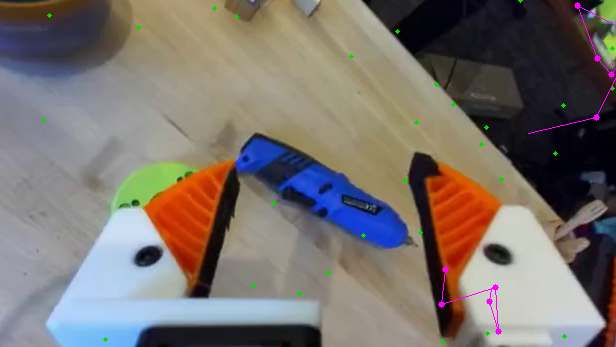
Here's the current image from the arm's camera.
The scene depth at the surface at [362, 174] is 43.9 centimetres.
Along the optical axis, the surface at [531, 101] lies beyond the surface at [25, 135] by 181.5 centimetres.
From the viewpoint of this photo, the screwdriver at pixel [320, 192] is 35.7 centimetres away.
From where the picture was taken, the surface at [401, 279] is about 42.4 centimetres away.
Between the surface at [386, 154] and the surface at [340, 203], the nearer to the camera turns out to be the surface at [340, 203].
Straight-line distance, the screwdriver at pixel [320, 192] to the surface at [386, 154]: 14.5 centimetres.
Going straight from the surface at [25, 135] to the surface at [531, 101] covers 241.2 centimetres.
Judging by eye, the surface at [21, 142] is 29.2 centimetres from the camera.
